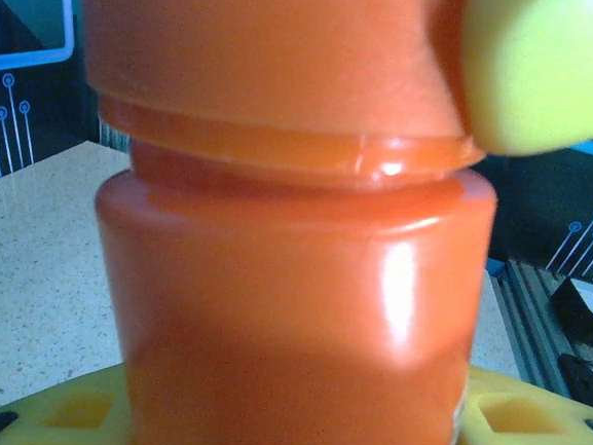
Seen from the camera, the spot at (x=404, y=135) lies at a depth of 4.4 centimetres.
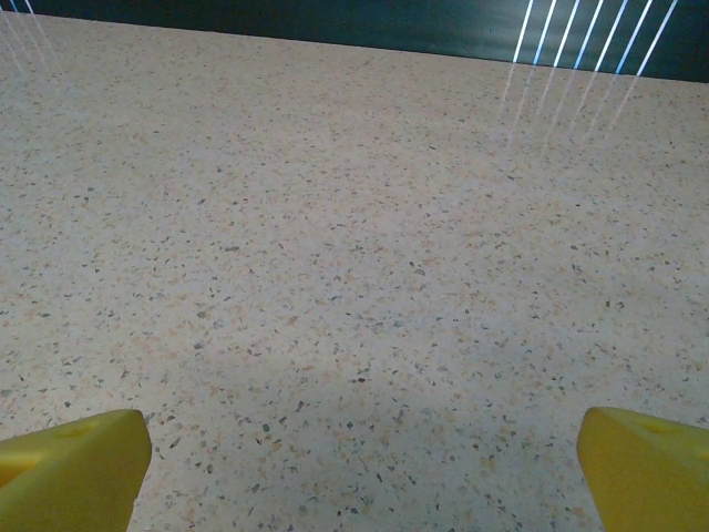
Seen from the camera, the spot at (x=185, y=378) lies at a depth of 18.3 centimetres.
